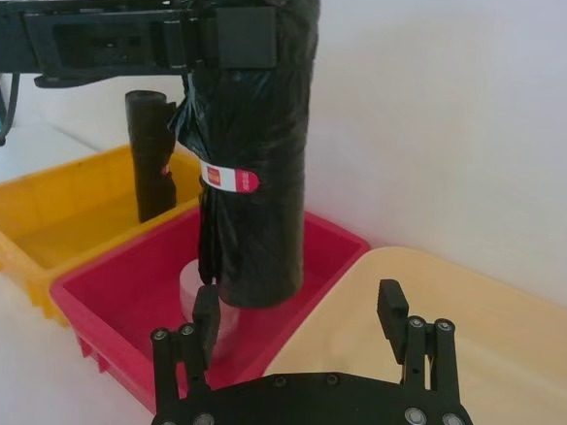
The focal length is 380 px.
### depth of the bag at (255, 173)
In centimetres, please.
16.6cm

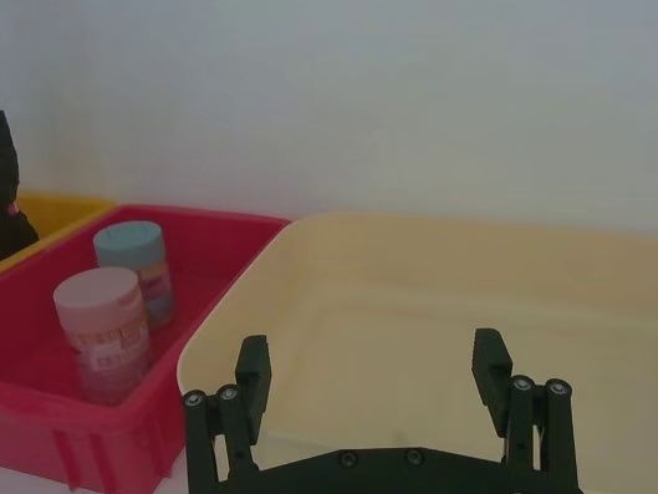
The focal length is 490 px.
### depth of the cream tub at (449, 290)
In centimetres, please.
42.6cm

